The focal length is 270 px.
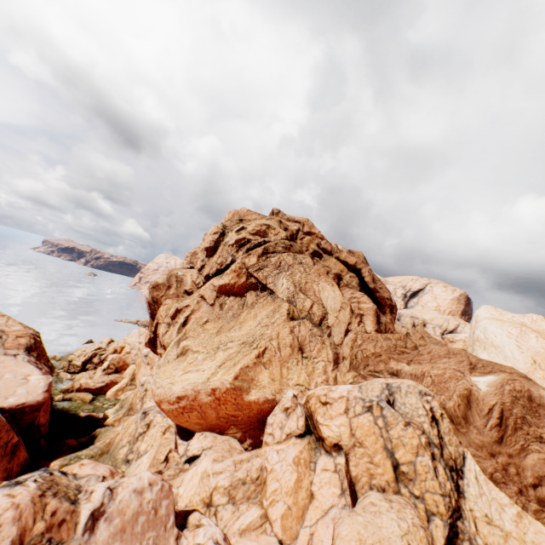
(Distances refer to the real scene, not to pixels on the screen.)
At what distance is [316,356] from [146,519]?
1784 cm

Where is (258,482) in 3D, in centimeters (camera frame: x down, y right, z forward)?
(1350, -90, 1753)

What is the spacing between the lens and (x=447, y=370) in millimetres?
21844

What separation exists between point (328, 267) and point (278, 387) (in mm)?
18146

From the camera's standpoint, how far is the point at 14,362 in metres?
27.1

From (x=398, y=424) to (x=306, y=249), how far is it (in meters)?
23.8

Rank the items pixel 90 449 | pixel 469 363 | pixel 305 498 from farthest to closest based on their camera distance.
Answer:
pixel 90 449 > pixel 469 363 > pixel 305 498

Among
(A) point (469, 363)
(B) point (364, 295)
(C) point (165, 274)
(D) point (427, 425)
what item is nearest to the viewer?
(D) point (427, 425)

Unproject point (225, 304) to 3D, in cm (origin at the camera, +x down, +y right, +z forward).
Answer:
(355, -526, 3031)

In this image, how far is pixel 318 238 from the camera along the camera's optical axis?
39.0m

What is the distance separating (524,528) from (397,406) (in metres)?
8.98

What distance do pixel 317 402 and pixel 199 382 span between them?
33.4 ft

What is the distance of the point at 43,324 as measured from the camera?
249 ft

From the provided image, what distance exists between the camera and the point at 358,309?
33.7 metres

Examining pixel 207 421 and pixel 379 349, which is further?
pixel 379 349

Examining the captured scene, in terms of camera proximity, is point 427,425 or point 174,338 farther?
point 174,338

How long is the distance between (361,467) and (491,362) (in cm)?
1480

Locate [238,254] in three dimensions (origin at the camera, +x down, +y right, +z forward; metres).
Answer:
(-2.16, -4.08, 32.22)

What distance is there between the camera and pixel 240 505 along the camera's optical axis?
16.5 m

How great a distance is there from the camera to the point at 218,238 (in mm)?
33969

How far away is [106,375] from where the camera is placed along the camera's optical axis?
168 feet

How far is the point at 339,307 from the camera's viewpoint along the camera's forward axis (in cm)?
3164

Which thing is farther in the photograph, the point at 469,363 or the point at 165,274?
the point at 165,274
